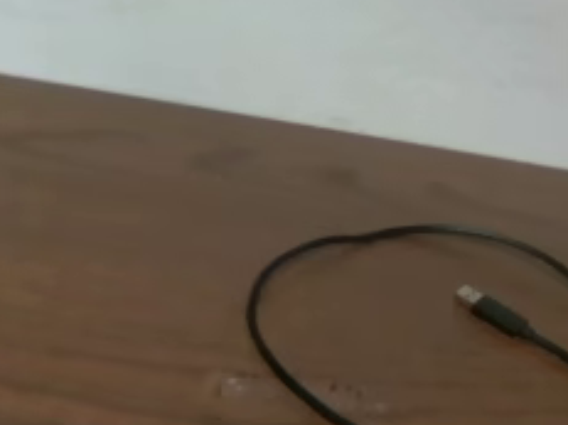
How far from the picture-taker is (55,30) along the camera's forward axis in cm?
56.4

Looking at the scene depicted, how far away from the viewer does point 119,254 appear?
0.424m

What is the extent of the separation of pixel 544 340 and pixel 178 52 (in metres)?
0.316

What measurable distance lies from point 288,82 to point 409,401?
29.0 cm

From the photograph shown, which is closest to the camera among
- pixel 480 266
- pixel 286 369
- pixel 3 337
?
pixel 3 337

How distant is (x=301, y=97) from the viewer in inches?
23.51

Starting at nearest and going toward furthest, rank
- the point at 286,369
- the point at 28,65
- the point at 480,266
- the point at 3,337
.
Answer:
1. the point at 3,337
2. the point at 286,369
3. the point at 480,266
4. the point at 28,65

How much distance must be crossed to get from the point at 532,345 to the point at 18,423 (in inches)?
10.53

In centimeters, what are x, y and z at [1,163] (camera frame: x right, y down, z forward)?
(-17.5, -3.0, 47.9)

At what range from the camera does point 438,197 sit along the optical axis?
1.834 feet

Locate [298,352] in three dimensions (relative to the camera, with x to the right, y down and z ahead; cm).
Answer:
(0.6, 6.8, 38.7)

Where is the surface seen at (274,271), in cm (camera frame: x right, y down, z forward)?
(-0.6, 3.2, 44.1)

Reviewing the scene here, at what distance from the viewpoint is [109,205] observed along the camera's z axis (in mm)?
465

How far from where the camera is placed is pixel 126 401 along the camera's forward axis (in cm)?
33.4

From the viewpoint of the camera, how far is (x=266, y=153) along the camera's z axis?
0.560m

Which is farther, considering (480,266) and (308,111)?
(308,111)

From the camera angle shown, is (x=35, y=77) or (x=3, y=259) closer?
(x=3, y=259)

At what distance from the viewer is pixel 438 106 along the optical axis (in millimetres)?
604

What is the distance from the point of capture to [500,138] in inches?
24.34

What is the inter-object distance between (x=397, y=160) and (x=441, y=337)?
20.1 centimetres

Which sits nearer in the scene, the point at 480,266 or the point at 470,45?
the point at 480,266

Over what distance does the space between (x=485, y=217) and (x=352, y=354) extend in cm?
19.6

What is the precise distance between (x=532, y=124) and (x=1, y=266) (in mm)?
405
